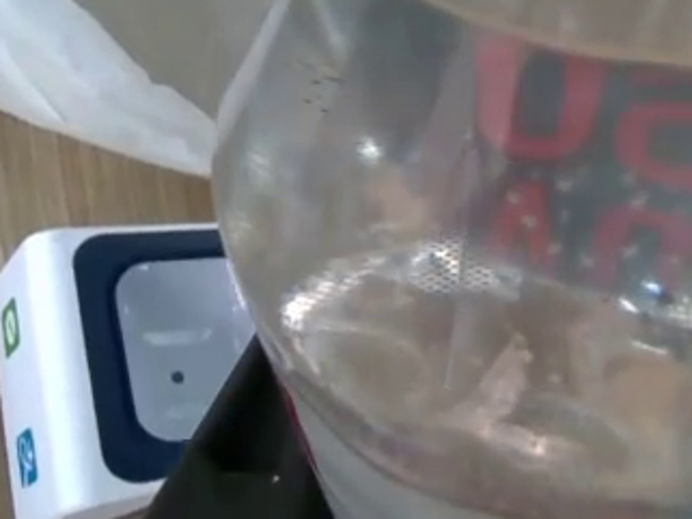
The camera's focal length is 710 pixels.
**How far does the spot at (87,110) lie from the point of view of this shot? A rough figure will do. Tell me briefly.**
Somewhere near 28 cm.

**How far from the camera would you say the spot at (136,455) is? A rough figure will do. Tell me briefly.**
Roughly 25 cm.

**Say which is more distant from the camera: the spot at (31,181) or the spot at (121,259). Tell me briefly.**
The more distant is the spot at (31,181).

